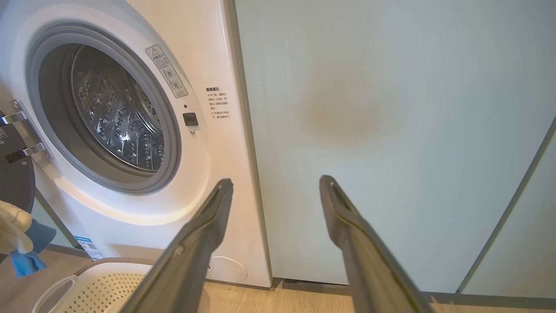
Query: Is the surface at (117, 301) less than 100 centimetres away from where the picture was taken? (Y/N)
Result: Y.
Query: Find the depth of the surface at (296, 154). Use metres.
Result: 0.339 metres, roughly.
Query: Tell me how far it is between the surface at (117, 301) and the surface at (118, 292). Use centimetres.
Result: Best guess: 3.0 centimetres.
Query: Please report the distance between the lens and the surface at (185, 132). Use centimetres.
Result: It's about 37.5 centimetres away.
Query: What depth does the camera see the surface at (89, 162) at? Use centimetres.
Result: About 47.9 centimetres.
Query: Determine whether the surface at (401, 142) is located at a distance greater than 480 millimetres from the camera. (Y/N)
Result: N.
